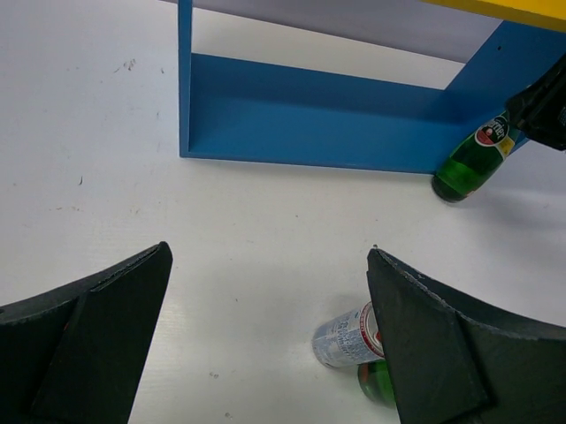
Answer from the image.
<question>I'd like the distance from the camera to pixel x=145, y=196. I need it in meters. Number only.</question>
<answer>0.439</answer>
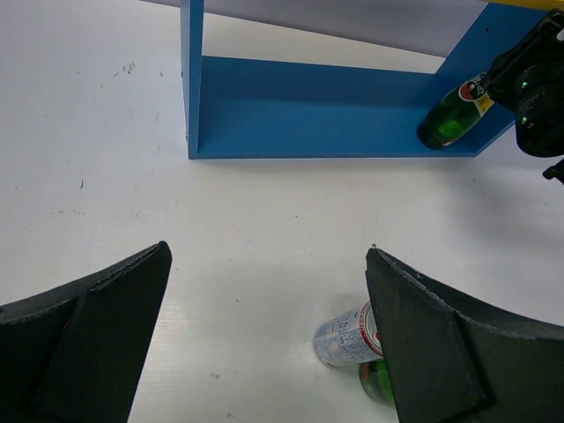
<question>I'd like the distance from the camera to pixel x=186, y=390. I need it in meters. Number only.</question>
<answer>0.354</answer>
